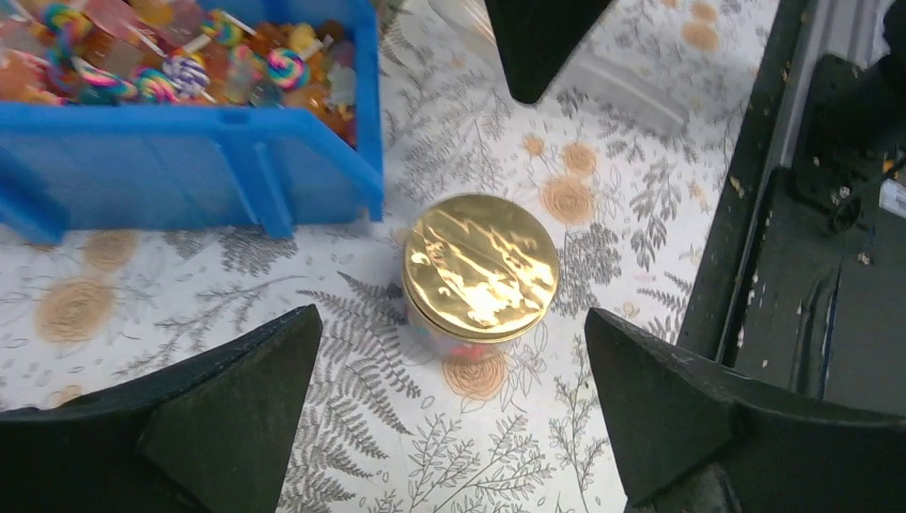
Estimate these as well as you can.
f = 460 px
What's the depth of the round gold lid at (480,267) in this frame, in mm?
239 mm
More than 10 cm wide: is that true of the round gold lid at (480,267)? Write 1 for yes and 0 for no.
0
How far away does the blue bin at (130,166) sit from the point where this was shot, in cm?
22.6 cm
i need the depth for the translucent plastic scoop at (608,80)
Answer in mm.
408 mm
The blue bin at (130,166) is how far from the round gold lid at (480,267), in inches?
7.2 in
